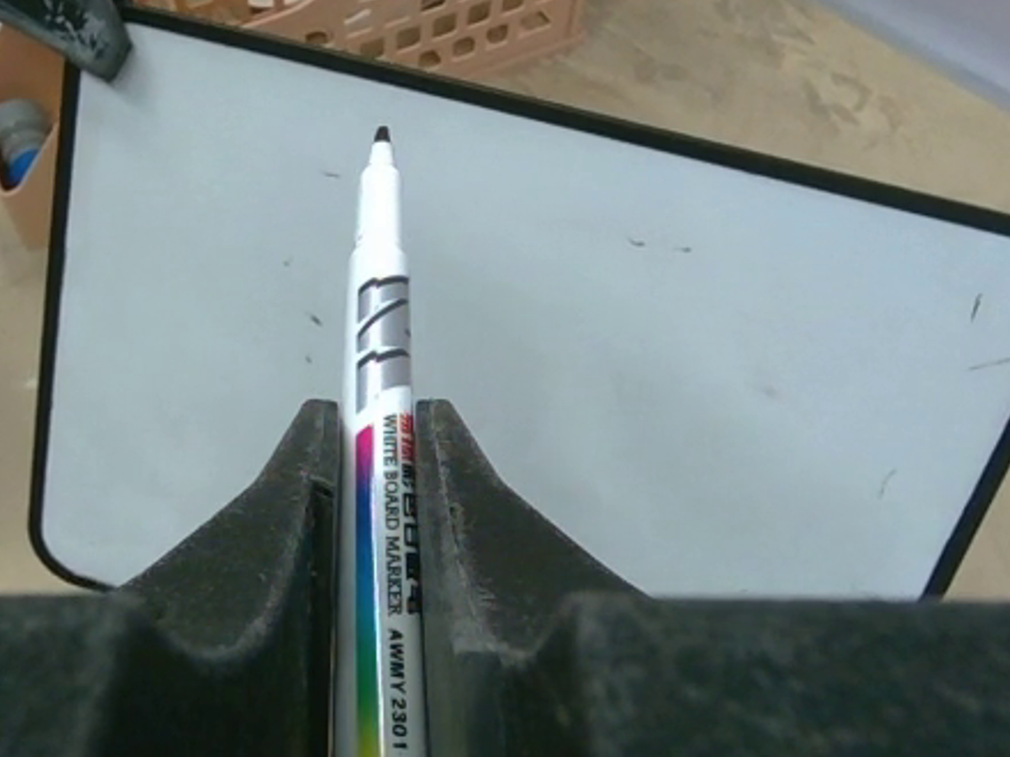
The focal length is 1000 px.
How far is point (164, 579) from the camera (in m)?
0.08
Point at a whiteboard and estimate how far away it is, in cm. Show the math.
Pixel: (740, 340)
Endpoints: (51, 284), (994, 485)
Size in the image = √((994 - 51)² + (485 - 284)²) = 964 px
True size ≈ 29.5 cm
Depth = focal length · true size / size in the image = 1000 · 29.5 / 964 = 30.6 cm
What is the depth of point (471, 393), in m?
0.31
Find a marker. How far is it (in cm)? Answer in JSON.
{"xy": [382, 719], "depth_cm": 10.6}
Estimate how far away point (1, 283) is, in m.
0.48
